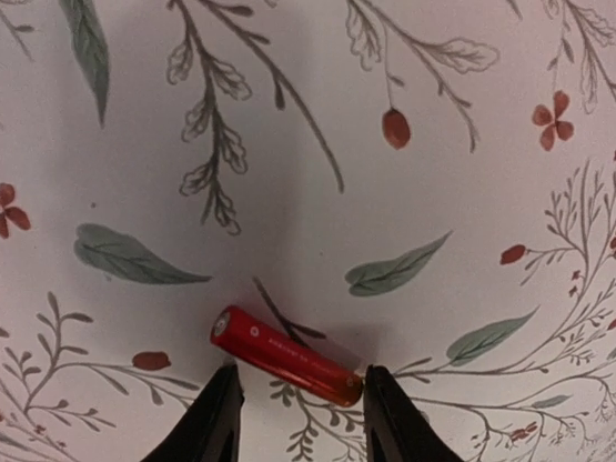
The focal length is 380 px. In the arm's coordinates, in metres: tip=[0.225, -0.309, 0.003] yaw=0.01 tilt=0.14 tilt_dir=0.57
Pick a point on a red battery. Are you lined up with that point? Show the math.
Red battery: pixel (244, 337)
Spot straight below the gripper: (303, 386)
Offset right in the image ≈ -0.014 m
Offset up in the image ≈ 0.022 m
Image right, in the arm's axes = (cos(yaw), sin(yaw)) = (cos(0.01), sin(0.01)) = (1.000, 0.010)
Image up, in the arm's axes = (-sin(yaw), cos(yaw)) = (-0.010, 1.000)
Move = offset right * image right + offset up * image up = -0.014 * (1.000, 0.010) + 0.022 * (-0.010, 1.000) = (-0.014, 0.022) m
Target = tip + move = (0.225, -0.309) + (-0.014, 0.022) = (0.211, -0.287) m
Distance to move = sqrt((-0.014)^2 + 0.022^2) = 0.026 m
Lined up (within 0.02 m)? 0.026 >= 0.02, so no
